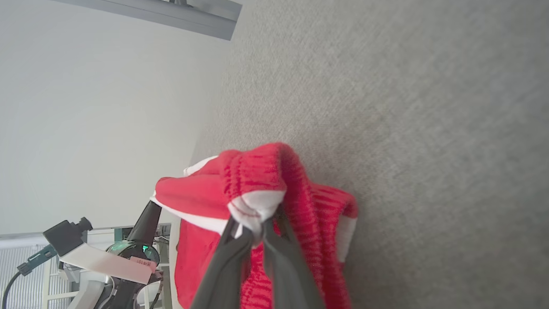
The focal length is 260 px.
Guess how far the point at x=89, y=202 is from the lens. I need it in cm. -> 85.8
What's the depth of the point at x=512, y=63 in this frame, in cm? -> 7.4
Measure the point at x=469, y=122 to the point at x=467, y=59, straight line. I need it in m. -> 0.019
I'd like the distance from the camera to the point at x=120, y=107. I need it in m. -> 0.629
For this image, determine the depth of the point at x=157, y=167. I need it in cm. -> 83.5
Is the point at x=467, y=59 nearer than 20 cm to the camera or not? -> Yep.
